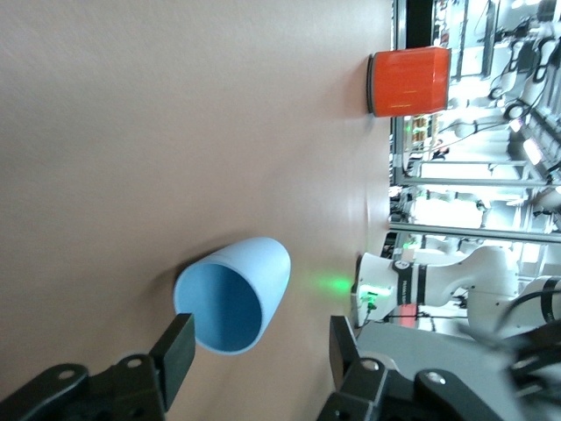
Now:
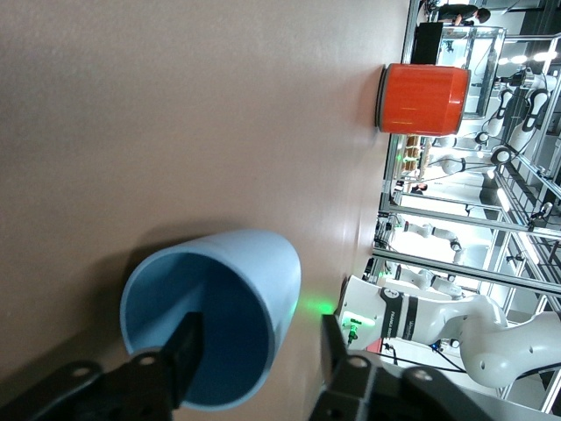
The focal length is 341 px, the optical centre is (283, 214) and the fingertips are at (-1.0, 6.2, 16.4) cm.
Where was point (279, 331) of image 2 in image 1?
[269, 315]
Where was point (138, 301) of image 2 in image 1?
[185, 297]
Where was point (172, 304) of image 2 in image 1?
[205, 297]
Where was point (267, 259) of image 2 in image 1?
[260, 262]
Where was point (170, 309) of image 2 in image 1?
[205, 300]
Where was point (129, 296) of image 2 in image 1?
[178, 296]
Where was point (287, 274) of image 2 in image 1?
[276, 271]
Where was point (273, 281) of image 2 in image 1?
[265, 278]
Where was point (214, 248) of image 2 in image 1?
[223, 259]
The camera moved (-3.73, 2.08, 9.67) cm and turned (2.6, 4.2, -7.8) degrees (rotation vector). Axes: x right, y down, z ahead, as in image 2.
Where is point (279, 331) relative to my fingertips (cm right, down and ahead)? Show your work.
Match in image 1: (269, 315)
Lens distortion: small
Without the rotation = (269, 315) rotated by (-2.6, -4.2, 7.8) degrees = (229, 328)
Disparity in x = 229 - 279 = -50 px
Pixels from centre = 229 - 283 = -54 px
Depth = (focal length · move right - pixels from centre · move ahead) / disparity = (341 · (-3.73) - (-54) · 9.67) / (-50) = (-1271.93 - (-522.18)) / (-50) = -749.75 / (-50) = 15.0 cm
Right of the camera = (x - centre x) · depth / focal length = (279 - 283) · 15.0 / 341 = -0.2 cm
Down from the camera = (y - centre y) · depth / focal length = (331 - 214) · 15.0 / 341 = 5.1 cm
Offset = (right, down, depth) - fingertips = (-0.2, 5.1, 15.0) - (-1.0, 6.2, 16.4) = (0.8, -1.1, -1.4) cm
Between the fingers? maybe
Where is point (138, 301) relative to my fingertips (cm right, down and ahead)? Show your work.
Match in image 1: (185, 297)
Lens distortion: small
Without the rotation = (185, 297) rotated by (-2.6, -4.2, 7.8) degrees = (144, 299)
Disparity in x = 144 - 138 = 6 px, too small to triangulate
Estimated depth ≈ 16.6 cm
Right of the camera = (x - centre x) · depth / focal length = (138 - 283) · 16.6 / 341 = -7.1 cm
Down from the camera = (y - centre y) · depth / focal length = (301 - 214) · 16.6 / 341 = 4.2 cm
Offset = (right, down, depth) - fingertips = (-7.1, 4.2, 16.6) - (-1.0, 6.2, 16.4) = (-6.1, -2.0, 0.2) cm
Between the fingers? no
